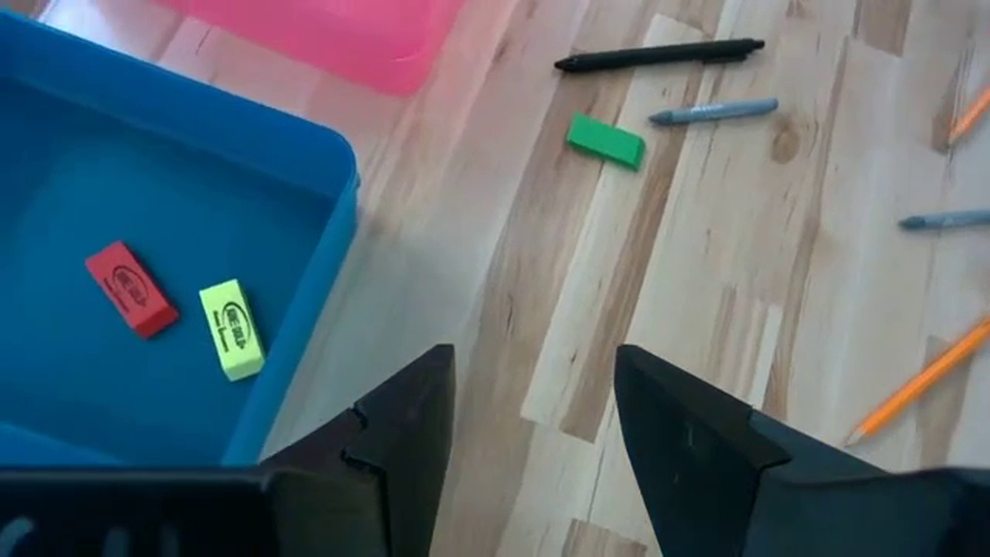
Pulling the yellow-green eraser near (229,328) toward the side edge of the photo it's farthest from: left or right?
Right

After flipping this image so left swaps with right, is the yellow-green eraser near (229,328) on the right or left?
Right

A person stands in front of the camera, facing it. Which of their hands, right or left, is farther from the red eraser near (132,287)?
Left

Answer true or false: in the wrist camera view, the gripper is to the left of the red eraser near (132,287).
False

